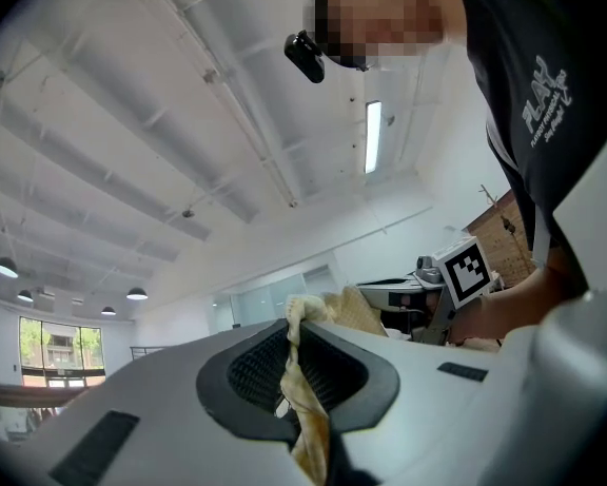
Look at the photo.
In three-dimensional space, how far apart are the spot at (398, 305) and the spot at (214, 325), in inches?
I'd say 199 in.
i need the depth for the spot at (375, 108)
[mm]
The spot at (375, 108) sits about 1516 mm away.
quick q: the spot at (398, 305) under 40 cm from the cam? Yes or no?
Yes.
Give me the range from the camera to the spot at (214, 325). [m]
That's 3.84 m.
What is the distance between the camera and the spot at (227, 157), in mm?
Roughly 2255 mm.
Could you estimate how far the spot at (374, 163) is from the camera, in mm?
Approximately 2465 mm.
